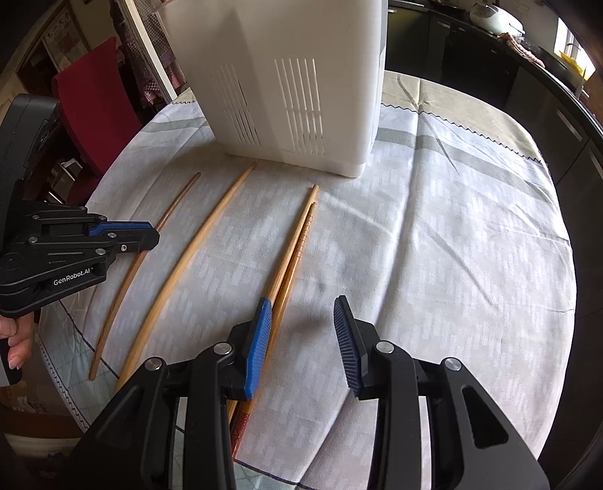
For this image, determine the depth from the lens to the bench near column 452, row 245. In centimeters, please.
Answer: 13.6
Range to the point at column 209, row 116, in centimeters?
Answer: 15.8
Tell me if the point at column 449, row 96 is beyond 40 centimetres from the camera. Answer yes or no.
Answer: No.
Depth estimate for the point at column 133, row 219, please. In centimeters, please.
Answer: 18.8
